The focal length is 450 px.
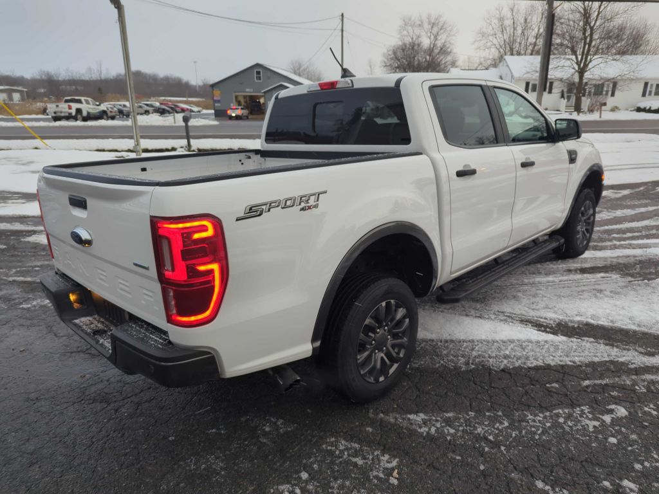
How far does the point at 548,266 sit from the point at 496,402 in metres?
2.97

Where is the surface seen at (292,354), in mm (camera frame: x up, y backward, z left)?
(-545, -2297, 187)

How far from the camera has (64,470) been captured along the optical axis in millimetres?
2307

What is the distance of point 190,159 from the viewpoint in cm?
392

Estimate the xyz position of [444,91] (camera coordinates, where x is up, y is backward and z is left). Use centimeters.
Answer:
(115, -335, -85)

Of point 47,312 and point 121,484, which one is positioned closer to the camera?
point 121,484

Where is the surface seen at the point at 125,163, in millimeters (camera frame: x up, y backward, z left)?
(639, -3455, 1549)

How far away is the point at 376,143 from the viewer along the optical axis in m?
3.37

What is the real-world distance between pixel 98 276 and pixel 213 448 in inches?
44.6

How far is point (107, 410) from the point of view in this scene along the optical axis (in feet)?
9.14

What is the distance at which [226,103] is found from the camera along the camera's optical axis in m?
52.7

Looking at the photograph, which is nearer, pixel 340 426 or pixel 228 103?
pixel 340 426

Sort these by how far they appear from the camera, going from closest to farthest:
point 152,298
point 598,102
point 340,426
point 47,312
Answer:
point 152,298 → point 340,426 → point 47,312 → point 598,102

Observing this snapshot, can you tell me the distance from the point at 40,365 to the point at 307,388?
199 centimetres

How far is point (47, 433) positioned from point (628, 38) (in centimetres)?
5908

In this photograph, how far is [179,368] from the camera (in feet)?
6.48

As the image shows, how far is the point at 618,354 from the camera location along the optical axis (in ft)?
10.7

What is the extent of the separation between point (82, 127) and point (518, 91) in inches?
1284

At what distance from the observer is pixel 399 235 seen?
2.87 meters

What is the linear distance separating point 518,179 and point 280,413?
8.65ft

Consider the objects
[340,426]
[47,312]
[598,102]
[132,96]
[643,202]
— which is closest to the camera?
[340,426]

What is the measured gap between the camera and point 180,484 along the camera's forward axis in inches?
87.3
